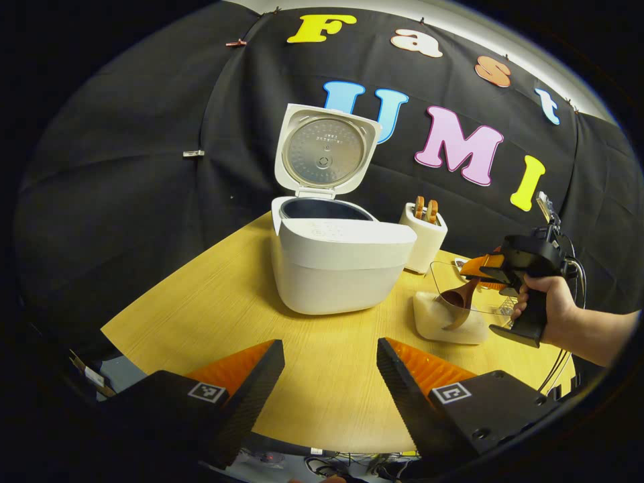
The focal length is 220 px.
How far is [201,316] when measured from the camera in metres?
0.313

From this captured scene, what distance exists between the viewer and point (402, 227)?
34.1cm

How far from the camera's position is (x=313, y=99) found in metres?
0.661

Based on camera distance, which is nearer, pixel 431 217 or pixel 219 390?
pixel 219 390

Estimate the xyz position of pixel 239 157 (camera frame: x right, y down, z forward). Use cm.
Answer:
(-34.6, -39.8, 78.4)

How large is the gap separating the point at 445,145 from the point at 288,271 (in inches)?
30.01

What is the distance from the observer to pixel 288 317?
14.20 inches

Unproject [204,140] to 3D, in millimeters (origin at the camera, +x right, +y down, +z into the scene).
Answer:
(-502, -490, 722)

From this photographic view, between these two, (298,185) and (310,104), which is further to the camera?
(310,104)

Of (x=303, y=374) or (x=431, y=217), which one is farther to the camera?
(x=431, y=217)

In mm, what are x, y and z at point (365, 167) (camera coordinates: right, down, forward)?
(111, -218, 517)

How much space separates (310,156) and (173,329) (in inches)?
19.60

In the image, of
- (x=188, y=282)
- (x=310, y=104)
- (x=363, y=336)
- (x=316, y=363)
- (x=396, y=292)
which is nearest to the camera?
(x=316, y=363)

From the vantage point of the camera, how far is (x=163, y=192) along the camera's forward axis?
654 millimetres

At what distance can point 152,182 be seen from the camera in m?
0.589

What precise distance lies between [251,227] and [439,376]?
0.668 meters

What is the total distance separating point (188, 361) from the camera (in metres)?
0.226

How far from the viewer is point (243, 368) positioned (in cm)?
9.9

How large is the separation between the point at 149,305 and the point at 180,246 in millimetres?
628

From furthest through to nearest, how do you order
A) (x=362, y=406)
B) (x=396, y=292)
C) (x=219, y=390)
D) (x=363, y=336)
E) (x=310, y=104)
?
(x=310, y=104) > (x=396, y=292) > (x=363, y=336) > (x=362, y=406) > (x=219, y=390)

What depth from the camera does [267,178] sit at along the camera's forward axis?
2.704ft

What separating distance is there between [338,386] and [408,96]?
97.4 cm

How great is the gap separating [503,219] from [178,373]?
3.754 ft
